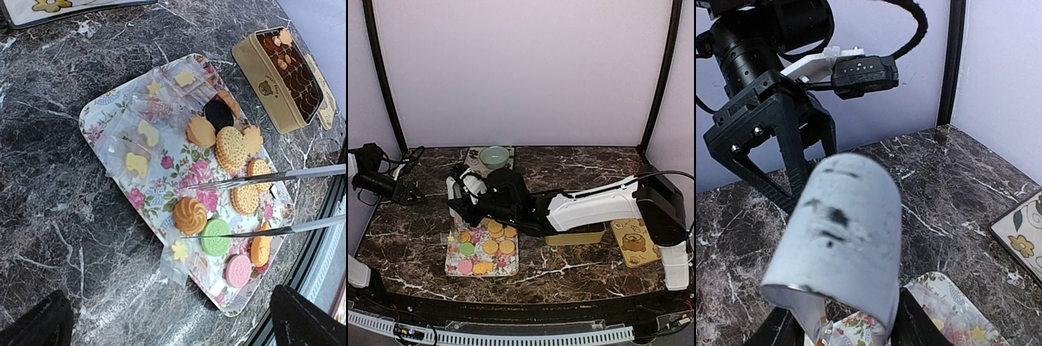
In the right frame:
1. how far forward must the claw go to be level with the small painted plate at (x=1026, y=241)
0.169m
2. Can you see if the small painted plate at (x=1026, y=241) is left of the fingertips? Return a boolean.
False
